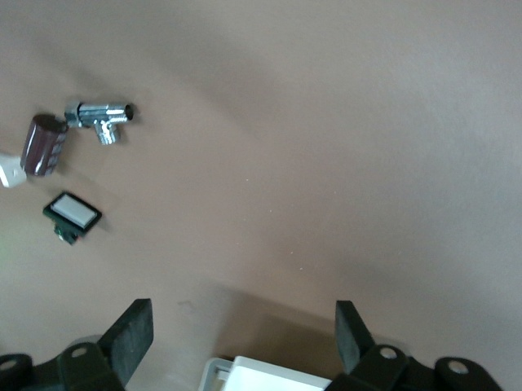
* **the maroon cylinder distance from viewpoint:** 0.300 m.
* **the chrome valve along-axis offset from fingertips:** 0.133 m.
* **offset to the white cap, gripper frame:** 0.199 m left; 0.028 m up; 0.185 m forward.
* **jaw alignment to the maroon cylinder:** 0.200 m left; 0.102 m up.
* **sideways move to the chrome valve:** 0.138 m left.
